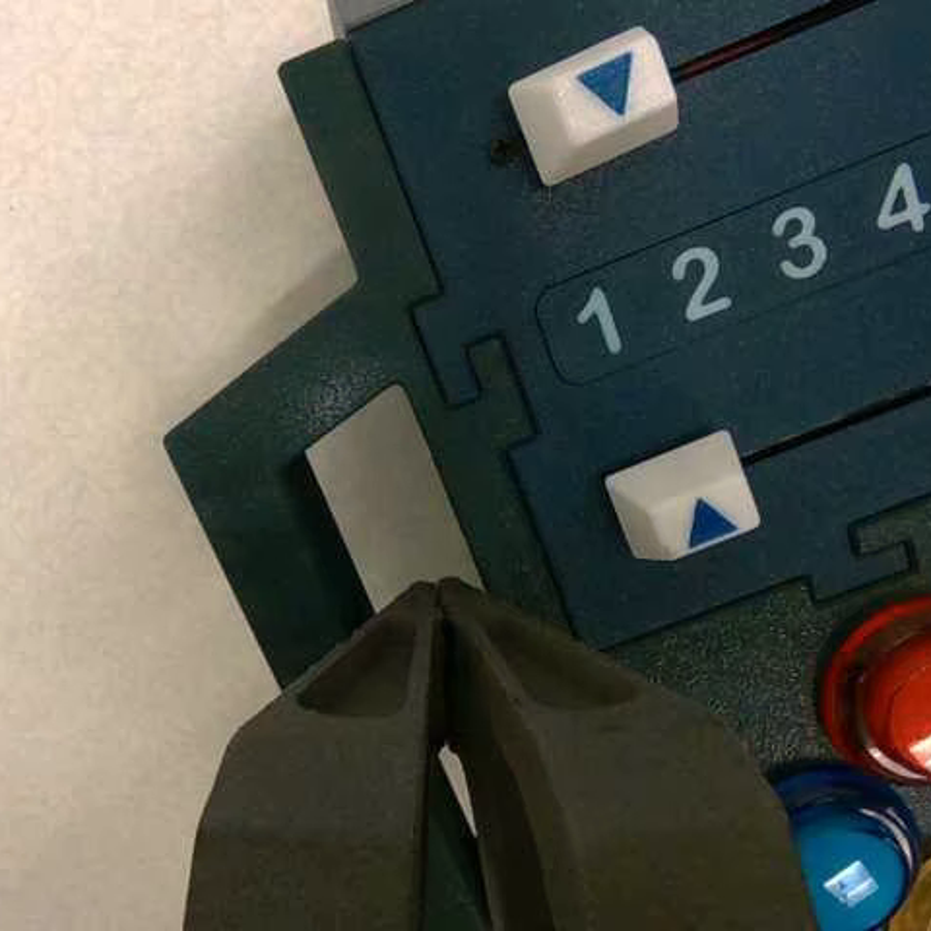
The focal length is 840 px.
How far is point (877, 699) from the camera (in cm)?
12.6
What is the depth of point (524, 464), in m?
0.12
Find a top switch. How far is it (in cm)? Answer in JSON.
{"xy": [596, 105], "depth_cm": 10.1}
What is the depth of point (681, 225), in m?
0.11
